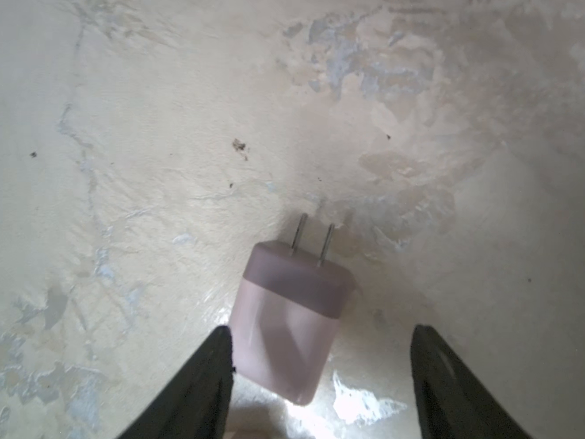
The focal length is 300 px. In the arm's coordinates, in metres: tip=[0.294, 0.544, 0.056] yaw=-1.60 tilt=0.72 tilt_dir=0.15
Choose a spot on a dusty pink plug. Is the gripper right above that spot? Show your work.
Dusty pink plug: at (291, 304)
Spot straight below the gripper: (332, 332)
Offset right in the image ≈ -0.015 m
Offset up in the image ≈ 0.010 m
Image right, in the arm's axes = (cos(yaw), sin(yaw)) = (cos(-1.60), sin(-1.60)) = (-0.029, -1.000)
Image up, in the arm's axes = (-sin(yaw), cos(yaw)) = (1.000, -0.029)
Move = offset right · image right + offset up · image up = -0.015 · (-0.029, -1.000) + 0.010 · (1.000, -0.029) = (0.010, 0.015) m
Goal = tip + move = (0.294, 0.544) + (0.010, 0.015) = (0.304, 0.559) m
Length of the move = √(0.010² + 0.015²) = 0.018 m
Lined up (within 0.02 m)? 0.018 < 0.02, so yes
